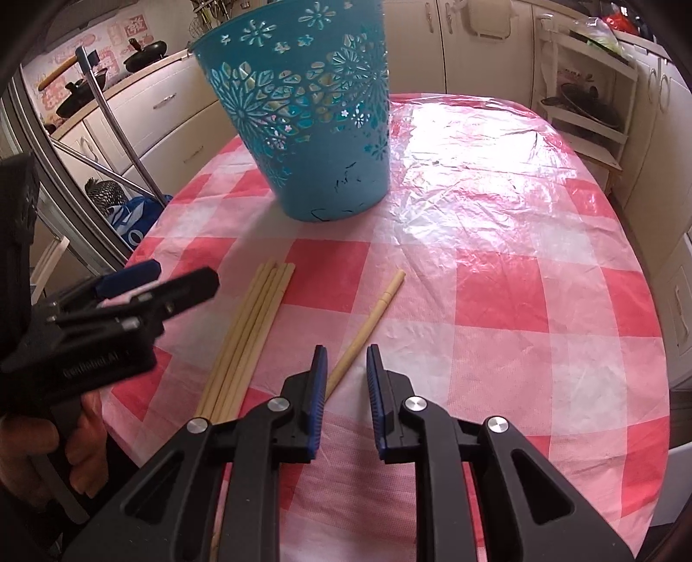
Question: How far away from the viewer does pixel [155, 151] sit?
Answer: The depth is 816 mm.

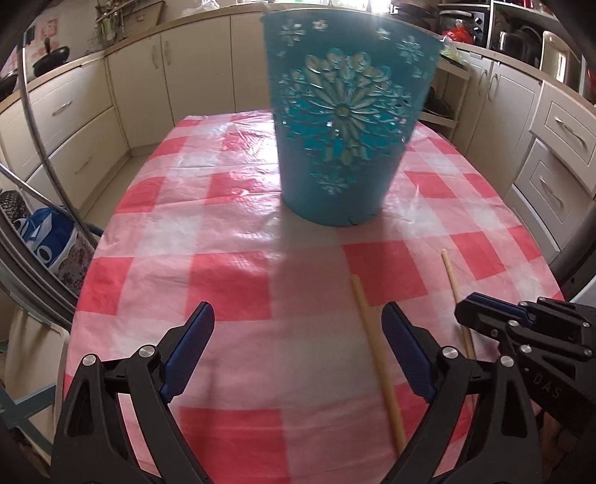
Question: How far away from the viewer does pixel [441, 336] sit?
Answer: The depth is 124 mm.

